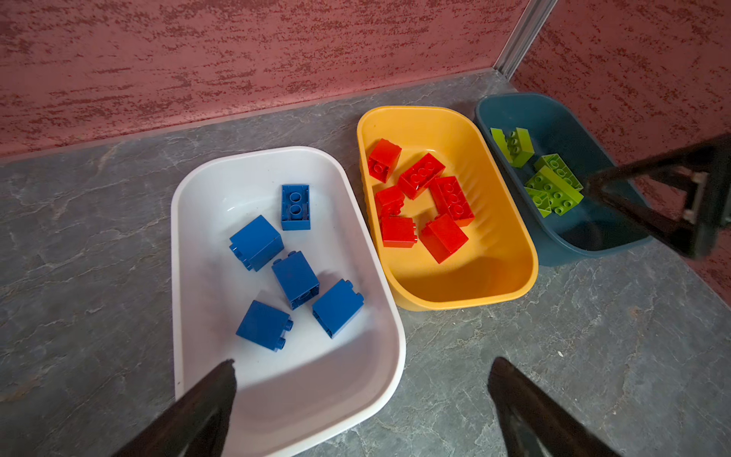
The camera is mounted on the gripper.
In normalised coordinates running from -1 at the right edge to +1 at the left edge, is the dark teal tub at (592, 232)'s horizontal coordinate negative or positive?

negative

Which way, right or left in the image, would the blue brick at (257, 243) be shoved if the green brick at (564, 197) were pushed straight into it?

left

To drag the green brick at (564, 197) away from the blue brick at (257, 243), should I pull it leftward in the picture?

no

